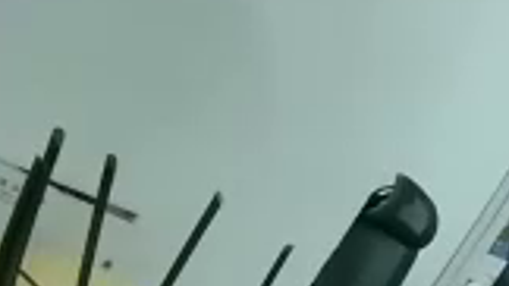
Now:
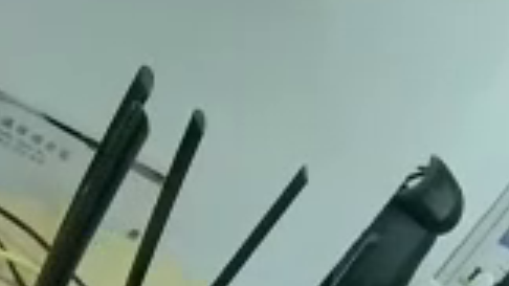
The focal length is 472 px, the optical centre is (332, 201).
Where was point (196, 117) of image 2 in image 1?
[110, 159]
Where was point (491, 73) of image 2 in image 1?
[440, 92]
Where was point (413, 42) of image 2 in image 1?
[351, 72]
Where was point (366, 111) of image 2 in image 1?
[315, 139]
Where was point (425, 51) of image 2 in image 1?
[366, 79]
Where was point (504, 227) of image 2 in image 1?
[492, 238]
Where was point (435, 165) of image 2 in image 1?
[402, 182]
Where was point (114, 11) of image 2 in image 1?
[70, 76]
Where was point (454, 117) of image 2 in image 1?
[407, 136]
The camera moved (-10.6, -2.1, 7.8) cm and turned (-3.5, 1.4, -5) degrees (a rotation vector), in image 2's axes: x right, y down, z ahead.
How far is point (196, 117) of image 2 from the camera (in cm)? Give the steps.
Match in image 1: (110, 159)
Lens distortion: too large to triangulate
Depth ≈ 29.3 cm
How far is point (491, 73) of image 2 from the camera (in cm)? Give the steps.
Match in image 1: (440, 92)
Lens distortion: too large to triangulate
Depth ≈ 106.1 cm
